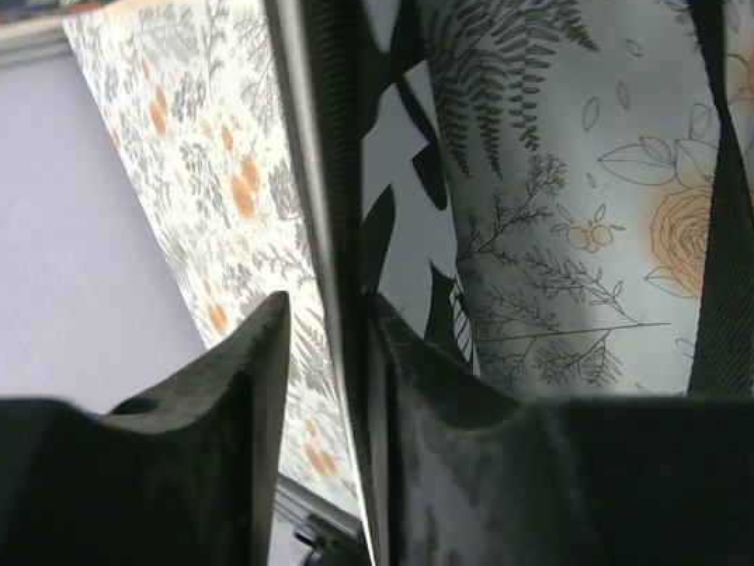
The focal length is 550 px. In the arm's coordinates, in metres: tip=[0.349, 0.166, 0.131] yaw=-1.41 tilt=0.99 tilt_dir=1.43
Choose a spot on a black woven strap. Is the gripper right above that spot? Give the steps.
Black woven strap: pixel (723, 370)
Spot straight below the gripper: (584, 182)
Gap right in the image ≈ 0.065 m
Gap up in the image ≈ -0.042 m
Image right, in the arm's axes = (cos(yaw), sin(yaw)) = (cos(-1.41), sin(-1.41)) = (0.160, -0.987)
Image up, in the arm's axes = (-sin(yaw), cos(yaw)) = (0.987, 0.160)
Move = gap right · image right + gap up · image up = 0.065 · (0.160, -0.987) + (-0.042) · (0.987, 0.160) = (-0.031, -0.071) m
Goal = tip + move = (0.349, 0.166) + (-0.031, -0.071) = (0.318, 0.095) m
Distance to move = √((-0.031)² + (-0.071)²) = 0.077 m
Lined up (within 0.02 m)? 0.077 ≥ 0.02, so no
